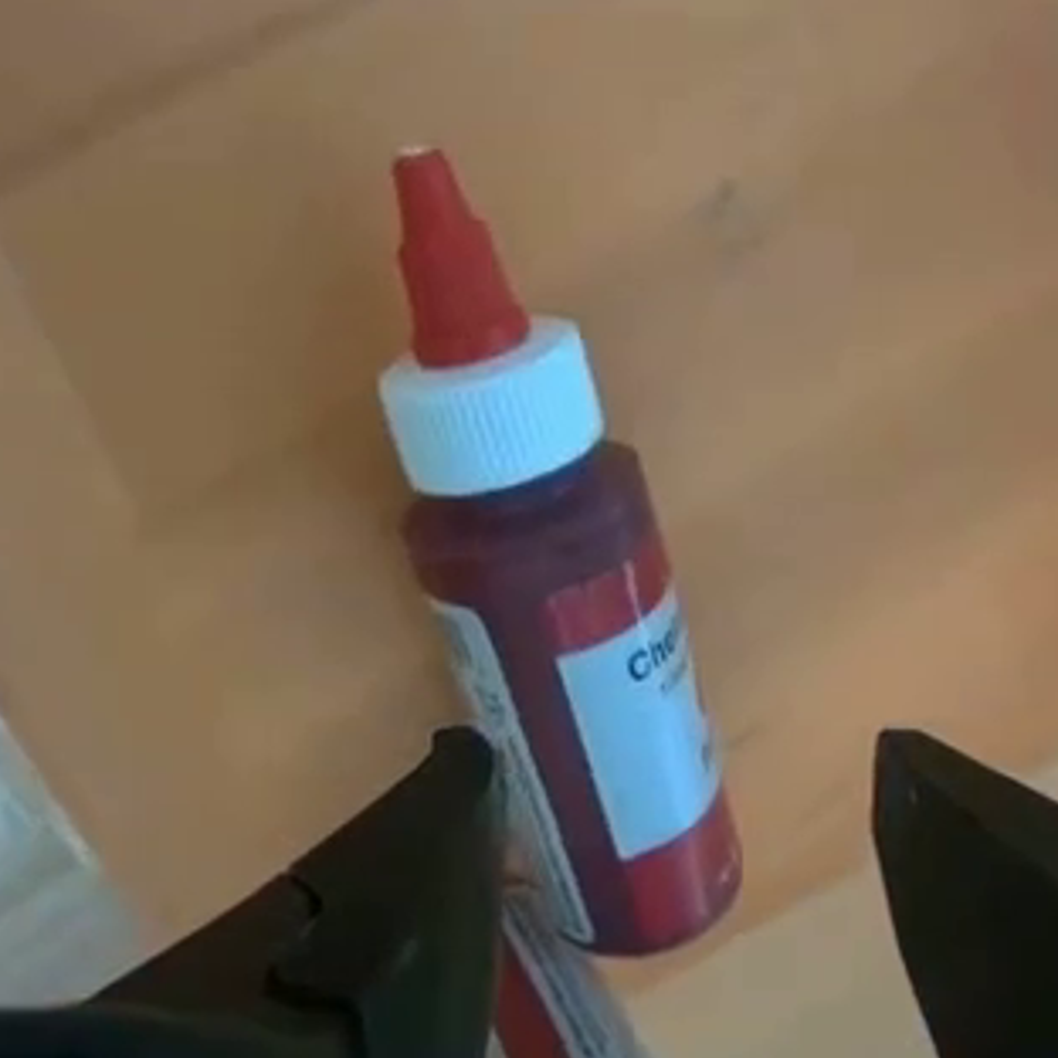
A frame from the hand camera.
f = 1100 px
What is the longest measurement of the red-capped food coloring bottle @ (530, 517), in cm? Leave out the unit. 12.0
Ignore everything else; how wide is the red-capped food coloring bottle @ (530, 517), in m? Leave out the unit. 0.032
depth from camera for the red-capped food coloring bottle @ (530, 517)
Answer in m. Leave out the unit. 0.140
